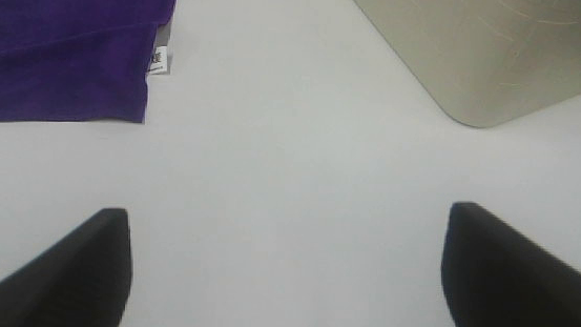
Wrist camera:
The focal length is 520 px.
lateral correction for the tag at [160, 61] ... left
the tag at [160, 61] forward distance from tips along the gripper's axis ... 356mm
